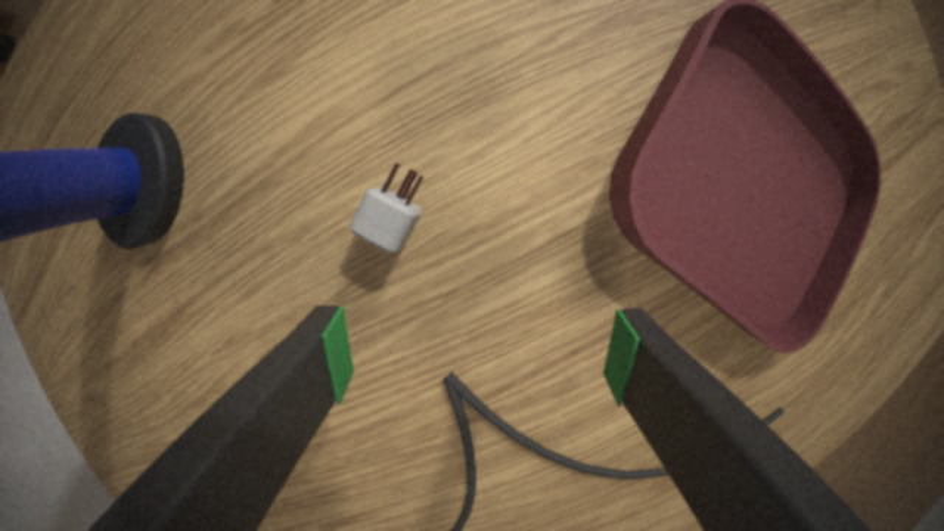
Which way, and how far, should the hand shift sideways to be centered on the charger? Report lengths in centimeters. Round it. Left 4 cm
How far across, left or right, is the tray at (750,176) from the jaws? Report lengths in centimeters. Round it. Right 16 cm
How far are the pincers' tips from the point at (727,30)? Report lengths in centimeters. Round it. 23 cm
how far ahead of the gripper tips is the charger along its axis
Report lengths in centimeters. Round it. 7 cm
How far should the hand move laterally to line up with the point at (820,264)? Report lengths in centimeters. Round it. Right 24 cm
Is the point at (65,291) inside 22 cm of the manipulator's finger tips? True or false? False
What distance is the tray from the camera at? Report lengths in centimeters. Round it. 19 cm
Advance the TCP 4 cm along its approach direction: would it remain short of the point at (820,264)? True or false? True
